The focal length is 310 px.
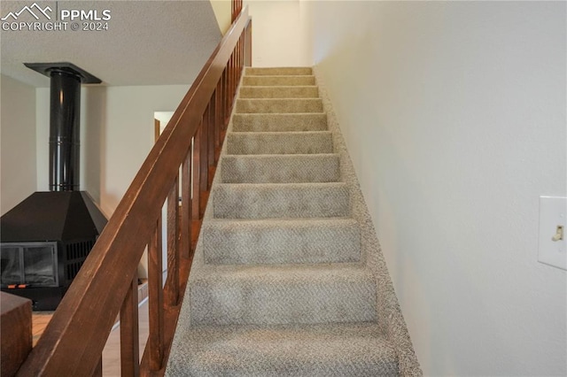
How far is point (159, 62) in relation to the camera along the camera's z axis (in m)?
2.93

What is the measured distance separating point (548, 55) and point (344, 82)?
155cm

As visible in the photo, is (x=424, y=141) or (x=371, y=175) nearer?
(x=424, y=141)

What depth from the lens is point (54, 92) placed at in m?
3.10

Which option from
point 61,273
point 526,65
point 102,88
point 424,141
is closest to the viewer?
point 526,65

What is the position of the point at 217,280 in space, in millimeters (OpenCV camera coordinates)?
(-266, 369, 1241)

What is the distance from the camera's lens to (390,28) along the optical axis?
1176 millimetres

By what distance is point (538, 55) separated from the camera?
511 millimetres

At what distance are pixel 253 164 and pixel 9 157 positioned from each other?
3.08 m

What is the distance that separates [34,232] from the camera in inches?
111

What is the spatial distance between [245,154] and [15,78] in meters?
3.03

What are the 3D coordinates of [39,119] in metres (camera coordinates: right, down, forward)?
(-2.91, -0.83, 3.68)

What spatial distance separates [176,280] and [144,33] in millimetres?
2027

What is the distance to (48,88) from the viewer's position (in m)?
3.65

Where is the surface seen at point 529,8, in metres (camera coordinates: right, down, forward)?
(0.42, -0.31, 0.52)

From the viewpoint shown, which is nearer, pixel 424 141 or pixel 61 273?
pixel 424 141

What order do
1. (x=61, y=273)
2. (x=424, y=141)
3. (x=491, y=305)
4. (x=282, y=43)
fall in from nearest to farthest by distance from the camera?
1. (x=491, y=305)
2. (x=424, y=141)
3. (x=61, y=273)
4. (x=282, y=43)

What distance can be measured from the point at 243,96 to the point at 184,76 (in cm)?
96

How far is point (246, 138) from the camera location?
2135 millimetres

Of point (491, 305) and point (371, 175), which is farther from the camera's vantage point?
point (371, 175)

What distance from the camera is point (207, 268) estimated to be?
1.37m

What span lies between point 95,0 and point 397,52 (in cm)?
182

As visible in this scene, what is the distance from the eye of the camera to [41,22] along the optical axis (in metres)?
2.12
